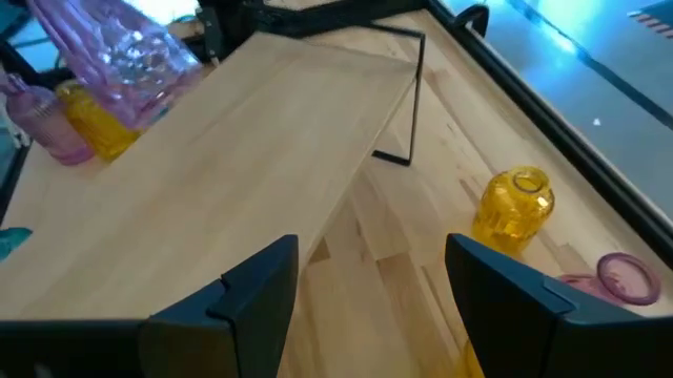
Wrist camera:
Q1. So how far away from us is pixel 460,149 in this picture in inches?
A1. Depth: 17.8 inches.

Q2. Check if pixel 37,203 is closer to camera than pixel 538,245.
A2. no

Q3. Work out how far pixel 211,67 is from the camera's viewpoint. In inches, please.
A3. Around 24.4 inches.

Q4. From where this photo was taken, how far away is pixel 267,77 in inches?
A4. About 13.5 inches.

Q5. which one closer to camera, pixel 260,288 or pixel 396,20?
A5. Pixel 260,288, by the look of it.

